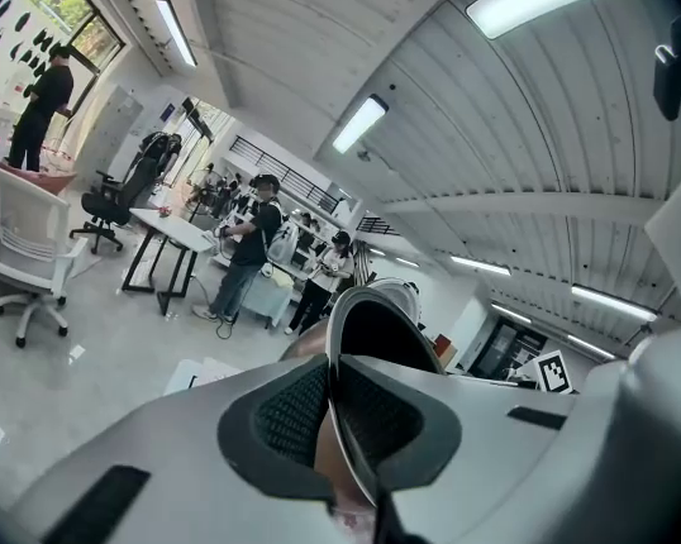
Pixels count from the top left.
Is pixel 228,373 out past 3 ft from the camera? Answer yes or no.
no
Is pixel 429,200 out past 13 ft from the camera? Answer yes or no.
no
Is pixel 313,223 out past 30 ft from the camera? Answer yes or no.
no
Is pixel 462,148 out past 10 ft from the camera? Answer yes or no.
no
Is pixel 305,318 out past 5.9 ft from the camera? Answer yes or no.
yes
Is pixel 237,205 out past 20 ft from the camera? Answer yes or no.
no
